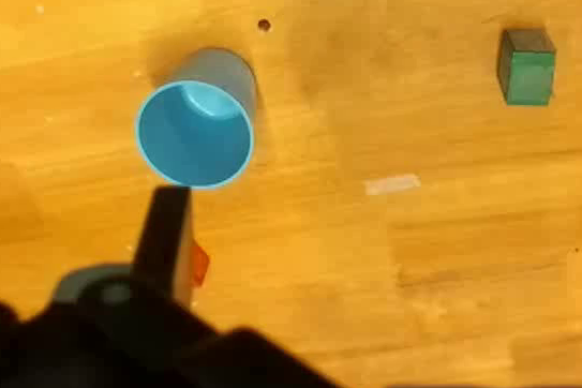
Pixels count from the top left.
Looking at this photo, what's the depth of the cup?

Approximately 60.0 cm

Is the cup's width under 4 cm? Reply YES or NO.

NO

